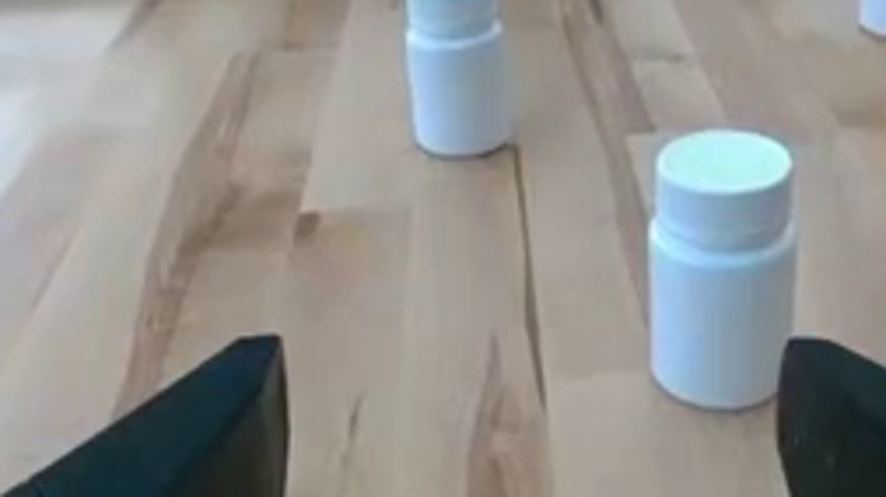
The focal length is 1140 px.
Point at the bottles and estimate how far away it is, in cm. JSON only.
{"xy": [723, 267], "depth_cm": 30.3}
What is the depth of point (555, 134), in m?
0.453
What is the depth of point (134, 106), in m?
0.527
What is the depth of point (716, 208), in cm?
29.6
